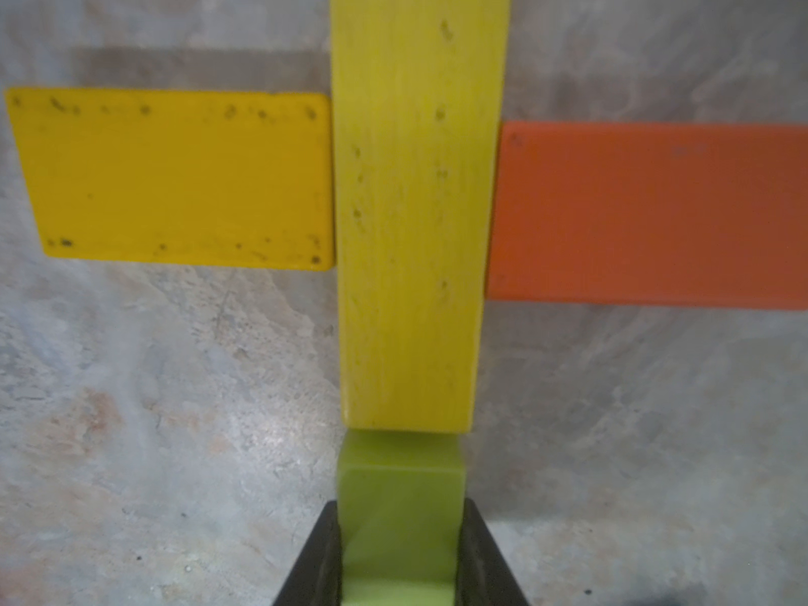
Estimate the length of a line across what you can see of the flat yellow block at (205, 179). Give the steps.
True span: about 6.1 cm
Edges: (23, 175), (332, 182)
Apparent span = sqrt((332 - 23)^2 + (182 - 175)^2) = 309 px
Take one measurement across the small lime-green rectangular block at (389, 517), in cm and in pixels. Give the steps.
True span: about 2.8 cm
Edges: (338, 517), (462, 517)
Apparent span = 462 - 338 = 124 px
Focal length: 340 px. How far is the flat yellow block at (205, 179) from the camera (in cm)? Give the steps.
Distance = focal length * true span / apparent span = 340 * 6.1 / 309 = 6.7 cm
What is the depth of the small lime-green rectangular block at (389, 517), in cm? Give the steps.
Distance = focal length * true span / apparent span = 340 * 2.8 / 124 = 7.7 cm
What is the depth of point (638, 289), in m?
0.065
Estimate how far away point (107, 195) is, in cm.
6.7
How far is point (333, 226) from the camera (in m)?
0.066
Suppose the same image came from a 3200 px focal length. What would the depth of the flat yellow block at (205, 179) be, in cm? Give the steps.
Distance = focal length * true span / apparent span = 3200 * 6.1 / 309 = 63.2 cm
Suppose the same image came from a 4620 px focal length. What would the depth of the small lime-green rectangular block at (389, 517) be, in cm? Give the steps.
Distance = focal length * true span / apparent span = 4620 * 2.8 / 124 = 104.3 cm
